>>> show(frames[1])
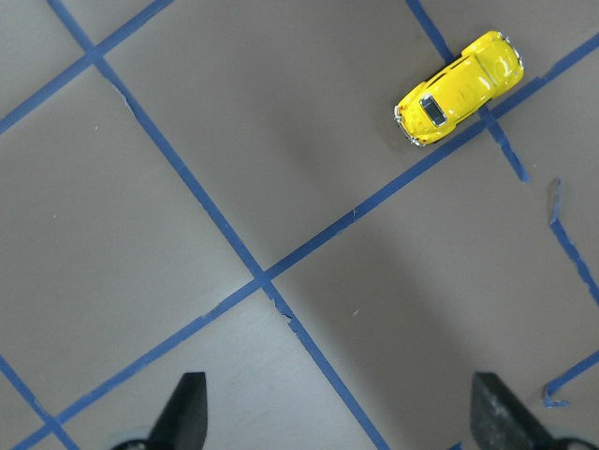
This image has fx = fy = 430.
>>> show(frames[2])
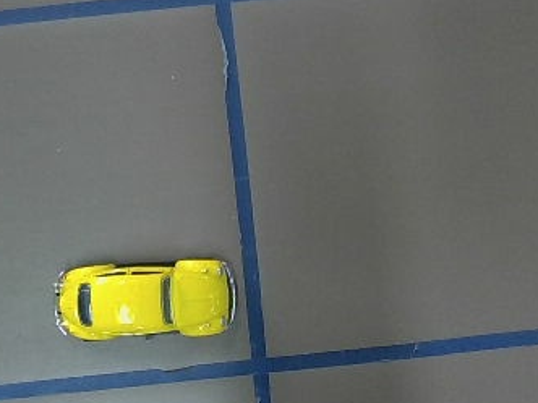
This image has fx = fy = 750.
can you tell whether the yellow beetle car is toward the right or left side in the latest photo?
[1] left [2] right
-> [1] left
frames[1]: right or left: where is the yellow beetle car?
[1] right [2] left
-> [1] right
